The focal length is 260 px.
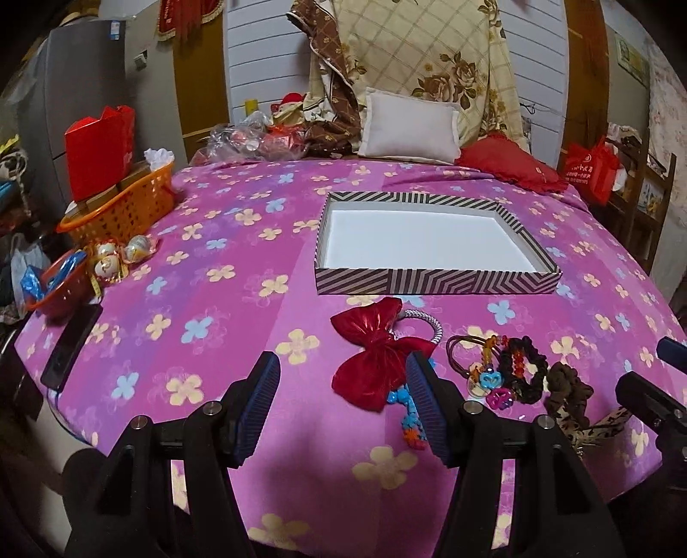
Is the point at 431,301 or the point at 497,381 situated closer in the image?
the point at 497,381

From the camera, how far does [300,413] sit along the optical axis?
19.2cm

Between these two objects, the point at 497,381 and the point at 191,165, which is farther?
the point at 191,165

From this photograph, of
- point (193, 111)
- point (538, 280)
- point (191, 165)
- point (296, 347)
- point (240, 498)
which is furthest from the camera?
point (193, 111)

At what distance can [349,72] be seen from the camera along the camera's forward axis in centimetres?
82.1

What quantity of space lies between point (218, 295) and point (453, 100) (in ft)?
3.968

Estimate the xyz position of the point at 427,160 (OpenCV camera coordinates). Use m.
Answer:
(0.315, -0.483, 0.880)

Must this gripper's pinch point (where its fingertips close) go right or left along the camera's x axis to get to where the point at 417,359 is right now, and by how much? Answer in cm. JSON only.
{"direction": "right", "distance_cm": 3.1}

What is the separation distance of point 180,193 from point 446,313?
71.1 cm

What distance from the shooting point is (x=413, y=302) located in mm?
286

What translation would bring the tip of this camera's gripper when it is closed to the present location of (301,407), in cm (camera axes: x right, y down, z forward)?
(-3.5, 6.2, 6.7)

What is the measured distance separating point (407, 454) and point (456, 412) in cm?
12.5

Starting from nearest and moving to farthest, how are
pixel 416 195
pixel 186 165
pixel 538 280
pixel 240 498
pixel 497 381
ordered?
1. pixel 240 498
2. pixel 497 381
3. pixel 538 280
4. pixel 416 195
5. pixel 186 165

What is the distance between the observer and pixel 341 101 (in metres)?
0.875

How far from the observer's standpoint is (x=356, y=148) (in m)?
0.934

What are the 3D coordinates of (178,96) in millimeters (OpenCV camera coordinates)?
(-922, -1064, 955)

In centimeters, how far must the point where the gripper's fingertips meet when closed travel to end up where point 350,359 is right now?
8.5

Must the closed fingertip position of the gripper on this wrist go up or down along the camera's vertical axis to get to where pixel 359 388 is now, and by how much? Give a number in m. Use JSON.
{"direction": "down", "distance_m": 0.041}

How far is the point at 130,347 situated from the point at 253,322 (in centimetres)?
16.6

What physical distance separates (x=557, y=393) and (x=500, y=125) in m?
1.153

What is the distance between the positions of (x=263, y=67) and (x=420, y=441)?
1460 mm

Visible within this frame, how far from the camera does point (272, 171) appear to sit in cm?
70.2

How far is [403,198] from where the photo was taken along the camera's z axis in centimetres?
44.2

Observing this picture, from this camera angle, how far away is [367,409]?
19.4 cm

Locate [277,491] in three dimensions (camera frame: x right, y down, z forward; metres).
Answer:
(-0.047, 0.145, 0.142)

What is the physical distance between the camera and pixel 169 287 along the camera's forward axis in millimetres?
315

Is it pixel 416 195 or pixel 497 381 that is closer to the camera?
pixel 497 381
